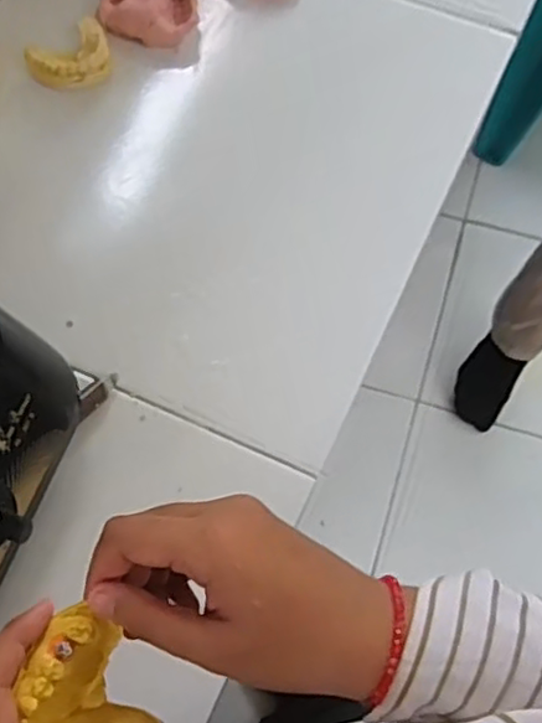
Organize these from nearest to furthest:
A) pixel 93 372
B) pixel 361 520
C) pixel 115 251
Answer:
1. pixel 93 372
2. pixel 115 251
3. pixel 361 520

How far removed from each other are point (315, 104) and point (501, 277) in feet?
2.928

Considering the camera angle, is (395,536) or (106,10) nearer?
(106,10)

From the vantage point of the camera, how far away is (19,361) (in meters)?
0.451

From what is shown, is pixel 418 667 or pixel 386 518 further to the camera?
pixel 386 518

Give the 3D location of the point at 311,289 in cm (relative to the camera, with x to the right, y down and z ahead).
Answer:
(3.2, -5.8, 68.0)

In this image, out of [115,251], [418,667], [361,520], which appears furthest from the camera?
[361,520]

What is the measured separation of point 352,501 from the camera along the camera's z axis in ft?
4.439

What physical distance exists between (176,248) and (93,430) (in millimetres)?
212

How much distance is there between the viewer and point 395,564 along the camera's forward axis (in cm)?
134.6

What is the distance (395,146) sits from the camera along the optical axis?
2.234ft

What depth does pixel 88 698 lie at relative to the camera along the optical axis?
0.301 m

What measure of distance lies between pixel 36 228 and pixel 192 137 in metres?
0.153

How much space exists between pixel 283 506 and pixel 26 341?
19.5cm

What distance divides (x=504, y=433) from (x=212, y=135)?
0.932 metres

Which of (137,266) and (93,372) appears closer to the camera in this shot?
(93,372)

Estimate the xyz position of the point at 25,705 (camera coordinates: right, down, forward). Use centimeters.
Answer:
(-9.4, 13.2, 27.9)

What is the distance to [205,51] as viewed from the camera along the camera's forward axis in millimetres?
664

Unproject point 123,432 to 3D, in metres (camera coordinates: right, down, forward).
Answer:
(-0.099, 0.047, 0.513)

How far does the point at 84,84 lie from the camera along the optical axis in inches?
24.33

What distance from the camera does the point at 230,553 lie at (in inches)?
11.25

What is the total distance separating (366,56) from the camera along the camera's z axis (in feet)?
2.220

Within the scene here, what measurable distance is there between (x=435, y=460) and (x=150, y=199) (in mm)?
900
